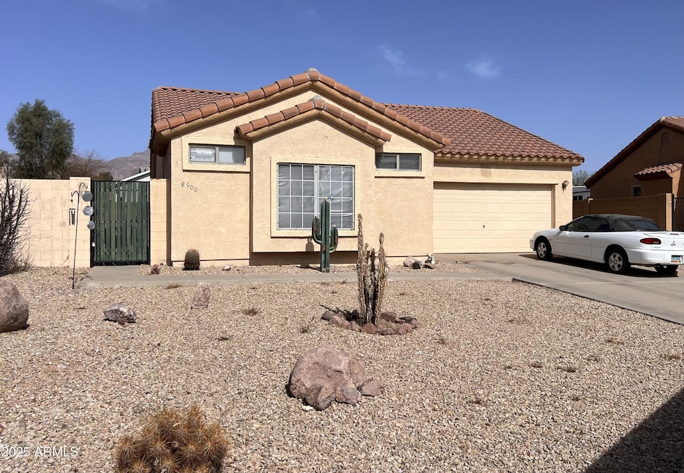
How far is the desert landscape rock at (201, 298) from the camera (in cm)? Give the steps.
Opposite edges: (201, 285), (201, 308)
Physical size ≈ 33.9 cm
Size in pixels = 308 − 285 = 23 px
Focal length ≈ 570 px
Depth = focal length × physical size / size in pixels = 570 × 33.9 / 23 = 840.1 cm
